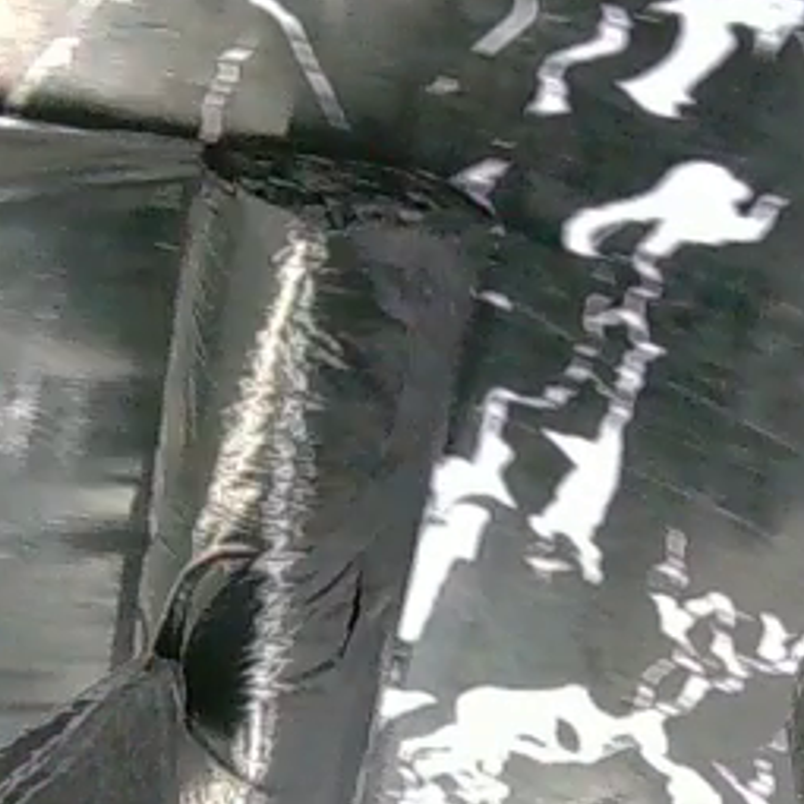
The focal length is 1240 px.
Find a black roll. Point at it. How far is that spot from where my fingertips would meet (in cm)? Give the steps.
Where the fingertips would meet: at (492, 695), depth: about 14.9 cm
Black roll: at (323, 307), depth: about 12.1 cm
Forward = object depth - fingertip depth = 12.1 - 14.9 = -2.8 cm
Right of the fingertips: about -1.6 cm
Down from the fingertips: about -4.2 cm
Distance = sqrt(forward^2 + right^2 + down^2) = sqrt((-2.8)^2 + (-1.6)^2 + (-4.2)^2) = 5.3 cm
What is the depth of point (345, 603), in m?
0.14
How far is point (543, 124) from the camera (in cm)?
14.0
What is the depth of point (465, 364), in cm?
15.6
